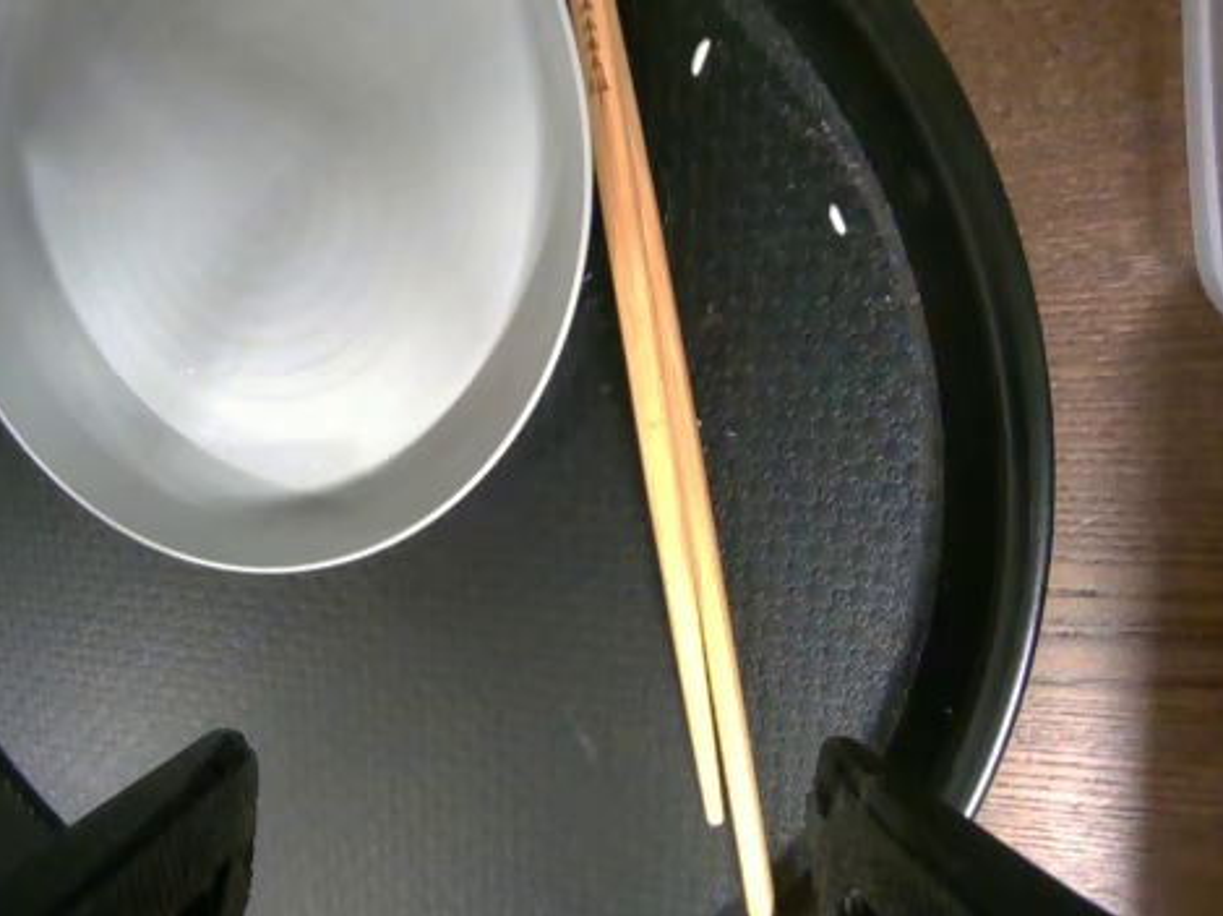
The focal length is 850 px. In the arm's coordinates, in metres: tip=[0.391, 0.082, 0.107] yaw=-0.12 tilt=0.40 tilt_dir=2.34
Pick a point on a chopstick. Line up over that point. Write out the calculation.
Chopstick: at (666, 408)
Where the gripper would land: (669, 546)
Error right in the image ≈ -0.001 m
Error up in the image ≈ 0.031 m
Image right, in the arm's axes = (cos(yaw), sin(yaw)) = (cos(-0.12), sin(-0.12)) = (0.993, -0.120)
Image up, in the arm's axes = (-sin(yaw), cos(yaw)) = (0.120, 0.993)
Move = error right * image right + error up * image up = -0.001 * (0.993, -0.120) + 0.031 * (0.120, 0.993) = (0.003, 0.031) m
Target = tip + move = (0.391, 0.082) + (0.003, 0.031) = (0.394, 0.113) m
Distance to move = sqrt(0.003^2 + 0.031^2) = 0.031 m
Lined up to begin with (within 0.02 m)? 0.031 >= 0.02, so no
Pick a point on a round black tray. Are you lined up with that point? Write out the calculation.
Round black tray: at (439, 679)
Where the gripper would land: (669, 546)
Error right in the image ≈ -0.061 m
Error up in the image ≈ -0.046 m
Image right, in the arm's axes = (cos(yaw), sin(yaw)) = (cos(-0.12), sin(-0.12)) = (0.993, -0.120)
Image up, in the arm's axes = (-sin(yaw), cos(yaw)) = (0.120, 0.993)
Move = error right * image right + error up * image up = -0.061 * (0.993, -0.120) + (-0.046) * (0.120, 0.993) = (-0.066, -0.038) m
Target = tip + move = (0.391, 0.082) + (-0.066, -0.038) = (0.325, 0.044) m
Distance to move = sqrt((-0.066)^2 + (-0.038)^2) = 0.076 m
Lined up (within 0.02 m)? 0.076 >= 0.02, so no
